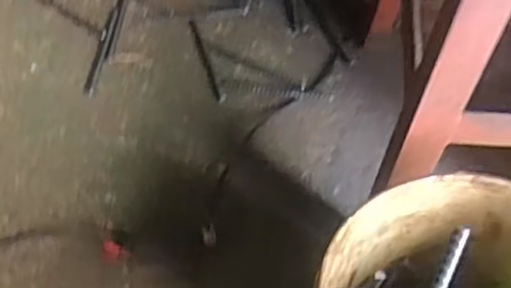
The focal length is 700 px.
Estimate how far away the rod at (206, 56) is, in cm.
126.5
